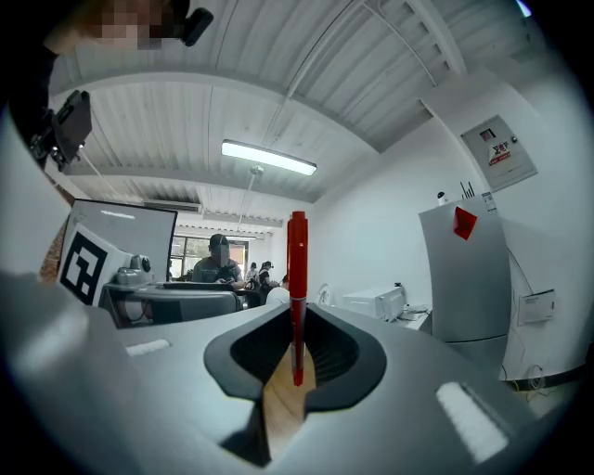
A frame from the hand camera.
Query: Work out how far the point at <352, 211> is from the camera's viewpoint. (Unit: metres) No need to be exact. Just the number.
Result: 1.94
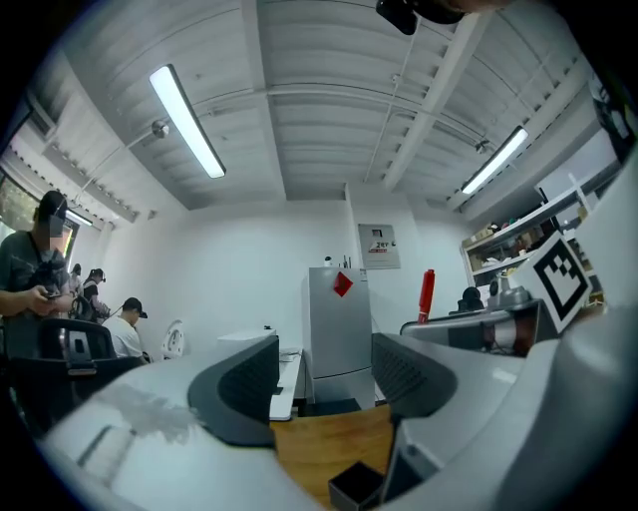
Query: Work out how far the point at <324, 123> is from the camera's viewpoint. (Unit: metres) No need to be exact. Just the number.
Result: 1.18
